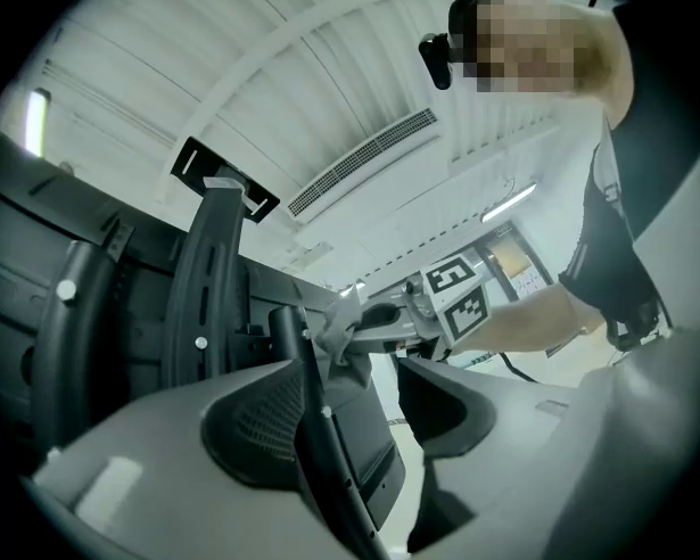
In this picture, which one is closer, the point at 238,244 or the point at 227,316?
the point at 227,316

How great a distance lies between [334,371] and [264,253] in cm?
213.6

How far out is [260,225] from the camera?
1.694m

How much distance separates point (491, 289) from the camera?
2.825m

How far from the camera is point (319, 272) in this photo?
2792mm

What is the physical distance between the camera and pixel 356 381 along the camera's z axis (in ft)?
0.722

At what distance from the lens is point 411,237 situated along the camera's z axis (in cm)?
289.6

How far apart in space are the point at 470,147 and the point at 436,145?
3.053 feet

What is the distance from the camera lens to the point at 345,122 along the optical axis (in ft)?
3.471

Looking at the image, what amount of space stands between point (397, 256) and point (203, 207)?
3.434m

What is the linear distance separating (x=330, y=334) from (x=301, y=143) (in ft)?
4.943

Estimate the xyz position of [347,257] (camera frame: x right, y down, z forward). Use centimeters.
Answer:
(-3.8, -36.6, 280.2)

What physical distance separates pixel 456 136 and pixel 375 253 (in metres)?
2.106

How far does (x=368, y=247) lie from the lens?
2.748 meters

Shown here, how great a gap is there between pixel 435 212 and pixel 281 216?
2.228 metres

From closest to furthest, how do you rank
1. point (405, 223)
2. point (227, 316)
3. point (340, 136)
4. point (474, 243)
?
point (227, 316) → point (340, 136) → point (405, 223) → point (474, 243)

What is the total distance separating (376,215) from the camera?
1.699 m

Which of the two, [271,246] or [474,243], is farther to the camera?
[474,243]

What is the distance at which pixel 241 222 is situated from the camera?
0.263 metres

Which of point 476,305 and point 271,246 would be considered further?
point 271,246

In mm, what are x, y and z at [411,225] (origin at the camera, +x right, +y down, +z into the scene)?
(983, -867, 2587)

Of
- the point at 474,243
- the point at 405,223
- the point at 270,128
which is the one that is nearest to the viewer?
the point at 270,128

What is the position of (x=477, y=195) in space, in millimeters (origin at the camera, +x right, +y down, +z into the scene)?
(2102, -1397, 2268)
